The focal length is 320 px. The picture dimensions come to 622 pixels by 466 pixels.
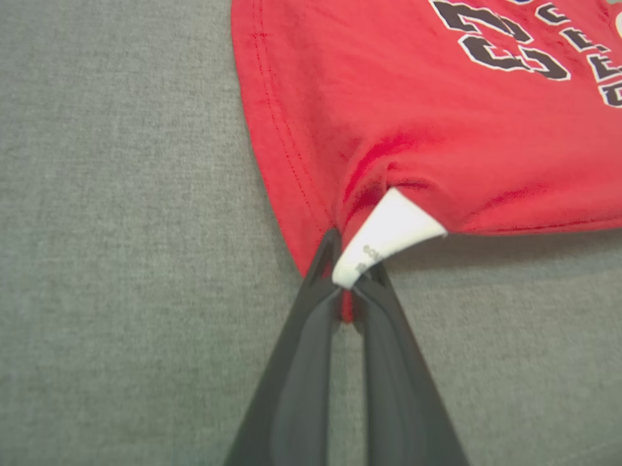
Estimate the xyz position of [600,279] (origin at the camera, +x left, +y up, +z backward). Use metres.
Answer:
(-0.148, -0.024, -0.147)

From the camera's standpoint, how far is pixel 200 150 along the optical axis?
0.138m

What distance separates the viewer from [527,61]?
19.3 centimetres

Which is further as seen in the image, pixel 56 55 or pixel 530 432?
pixel 56 55

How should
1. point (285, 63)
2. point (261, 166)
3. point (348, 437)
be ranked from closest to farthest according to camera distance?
point (348, 437) < point (261, 166) < point (285, 63)

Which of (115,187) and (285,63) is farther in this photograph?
(285,63)

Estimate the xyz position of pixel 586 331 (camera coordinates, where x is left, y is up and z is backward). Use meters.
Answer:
(-0.132, -0.048, -0.138)

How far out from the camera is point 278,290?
0.402 ft

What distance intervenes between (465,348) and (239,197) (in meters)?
0.114

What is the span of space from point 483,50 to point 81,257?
0.242m

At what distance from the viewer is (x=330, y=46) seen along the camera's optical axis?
15.7 cm

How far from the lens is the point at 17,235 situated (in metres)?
0.116

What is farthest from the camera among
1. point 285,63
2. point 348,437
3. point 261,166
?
point 285,63

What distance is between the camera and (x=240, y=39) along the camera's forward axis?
0.542ft

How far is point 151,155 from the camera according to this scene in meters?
0.134

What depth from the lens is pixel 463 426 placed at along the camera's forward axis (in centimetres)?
12.1

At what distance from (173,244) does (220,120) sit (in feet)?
0.201

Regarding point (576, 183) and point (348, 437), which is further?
point (576, 183)

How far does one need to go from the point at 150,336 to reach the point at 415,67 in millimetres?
179

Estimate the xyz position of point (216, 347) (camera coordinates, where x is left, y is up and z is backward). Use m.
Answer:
(0.033, -0.040, -0.114)

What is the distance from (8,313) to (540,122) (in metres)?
0.250

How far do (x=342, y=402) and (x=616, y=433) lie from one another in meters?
0.136

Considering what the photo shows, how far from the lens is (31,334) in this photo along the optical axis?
0.107m
